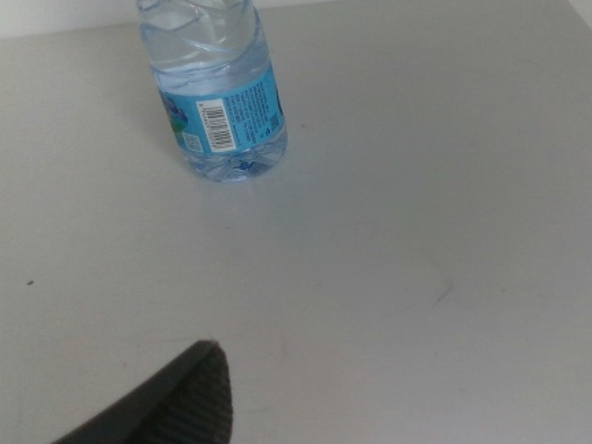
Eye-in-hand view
the bottle located at (203,40) ahead of fingertips along the gripper's axis:
23.9 cm
side shift to align with the bottle located at (203,40):
10.3 cm left
Vertical fingertip aim correction toward the bottle located at (203,40) (wrist cam):
up
